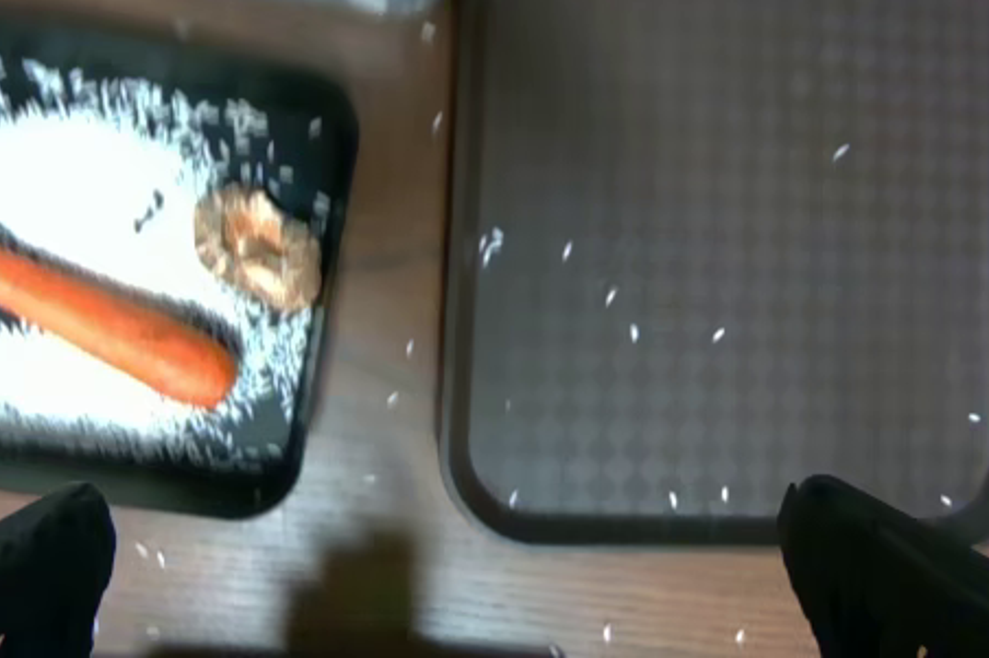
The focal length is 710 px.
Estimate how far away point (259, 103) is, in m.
0.326
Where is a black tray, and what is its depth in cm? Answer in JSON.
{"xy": [738, 22], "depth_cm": 35.5}
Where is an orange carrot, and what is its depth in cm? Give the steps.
Position in the image: (165, 353)
Opposite edges: (69, 340), (96, 287)
Size in the image = sqrt((96 - 69)^2 + (340 - 287)^2) = 59 px
Actual size ≈ 2.4 cm
Depth = focal length * actual size / size in the image = 710 * 2.4 / 59 = 28.9 cm
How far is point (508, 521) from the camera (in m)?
0.327
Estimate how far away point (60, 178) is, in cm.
31.4
